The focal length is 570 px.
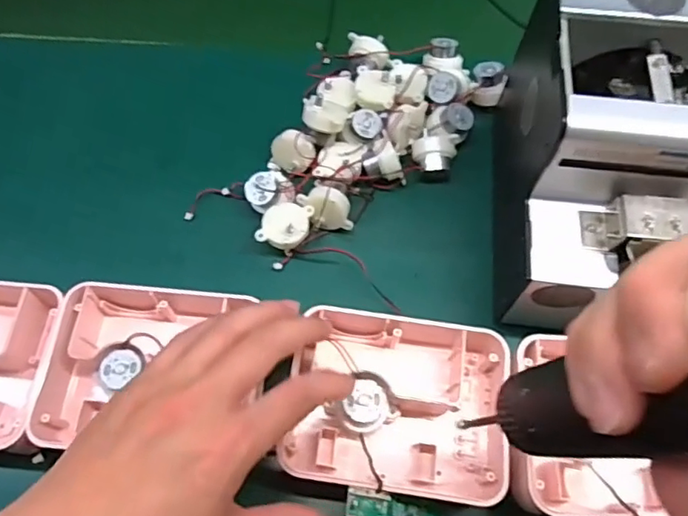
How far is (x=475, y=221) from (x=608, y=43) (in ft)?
0.484

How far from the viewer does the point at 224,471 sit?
24.3cm

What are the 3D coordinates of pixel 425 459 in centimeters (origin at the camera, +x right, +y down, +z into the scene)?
(4.9, 12.1, 35.0)

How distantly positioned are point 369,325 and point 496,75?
0.231 meters

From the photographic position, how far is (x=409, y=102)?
0.446 m

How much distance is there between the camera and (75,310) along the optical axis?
350mm

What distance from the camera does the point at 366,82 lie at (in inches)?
17.02

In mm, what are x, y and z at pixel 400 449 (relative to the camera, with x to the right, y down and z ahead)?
(35, 120, 361)

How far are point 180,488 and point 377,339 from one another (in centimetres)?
16.8

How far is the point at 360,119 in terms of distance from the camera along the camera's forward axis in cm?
42.9

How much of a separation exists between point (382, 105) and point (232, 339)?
0.764 ft

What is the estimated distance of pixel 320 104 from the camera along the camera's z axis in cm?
40.9

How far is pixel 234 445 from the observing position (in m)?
0.244

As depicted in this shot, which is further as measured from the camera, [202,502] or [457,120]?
[457,120]

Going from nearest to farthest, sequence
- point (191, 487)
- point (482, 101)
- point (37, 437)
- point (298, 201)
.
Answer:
1. point (191, 487)
2. point (37, 437)
3. point (298, 201)
4. point (482, 101)

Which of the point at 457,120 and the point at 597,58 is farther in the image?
the point at 457,120

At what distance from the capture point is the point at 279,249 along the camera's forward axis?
0.405m

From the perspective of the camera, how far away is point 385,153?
0.416 meters

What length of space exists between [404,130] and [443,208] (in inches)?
2.64

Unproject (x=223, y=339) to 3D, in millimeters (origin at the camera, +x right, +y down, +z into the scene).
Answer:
(-60, 40, 280)

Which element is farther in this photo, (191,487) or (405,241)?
(405,241)

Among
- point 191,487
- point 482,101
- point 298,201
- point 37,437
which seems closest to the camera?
point 191,487

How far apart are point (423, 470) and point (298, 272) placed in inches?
6.10
